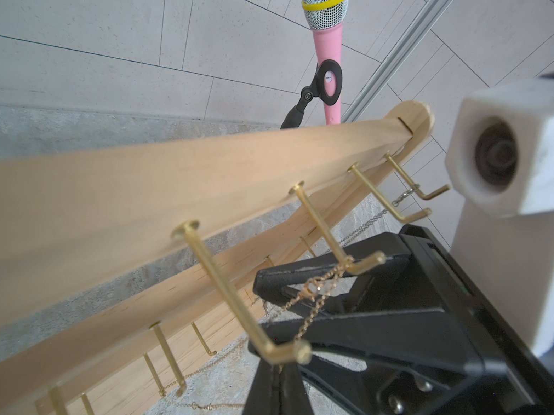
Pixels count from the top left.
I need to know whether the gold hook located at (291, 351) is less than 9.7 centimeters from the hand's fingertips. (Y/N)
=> Y.
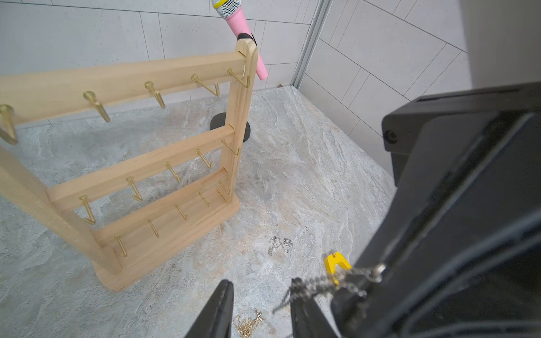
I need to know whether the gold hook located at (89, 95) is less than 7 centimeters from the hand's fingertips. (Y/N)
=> N.
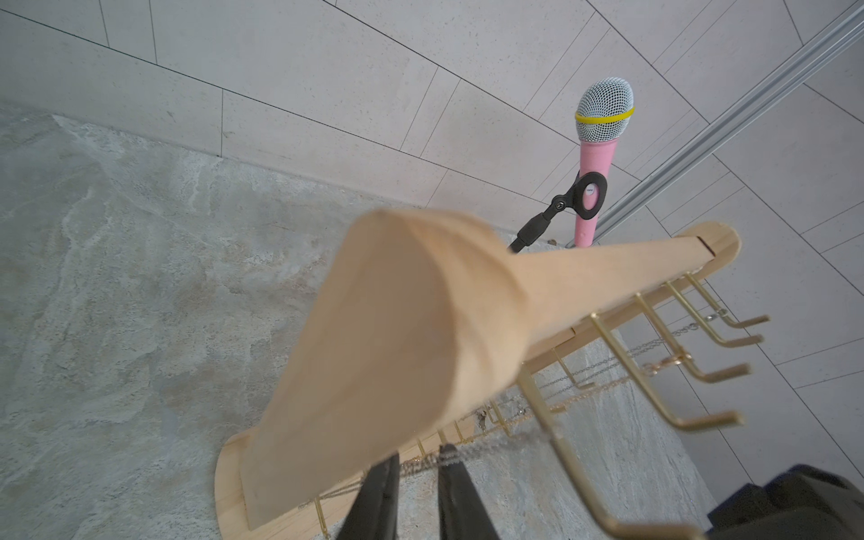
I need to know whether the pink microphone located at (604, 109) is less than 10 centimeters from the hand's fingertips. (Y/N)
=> N.
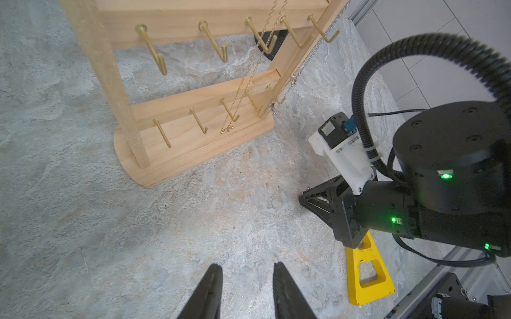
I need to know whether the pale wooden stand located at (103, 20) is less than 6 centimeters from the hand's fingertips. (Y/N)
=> N.
